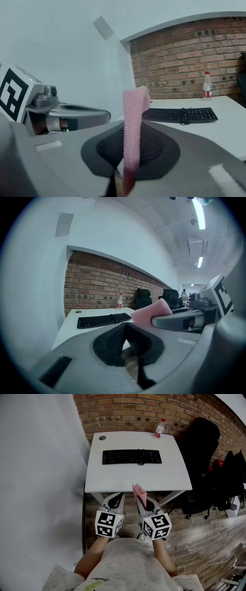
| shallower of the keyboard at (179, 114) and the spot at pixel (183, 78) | the keyboard at (179, 114) |
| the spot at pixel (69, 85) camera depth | 21.2 in |
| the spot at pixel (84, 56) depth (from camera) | 23.3 in |
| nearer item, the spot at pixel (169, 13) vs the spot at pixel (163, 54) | the spot at pixel (169, 13) |
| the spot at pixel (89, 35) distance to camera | 23.3 in |
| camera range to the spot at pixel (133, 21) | 21.1 in |
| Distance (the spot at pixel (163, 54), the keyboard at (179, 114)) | 22.1 in |
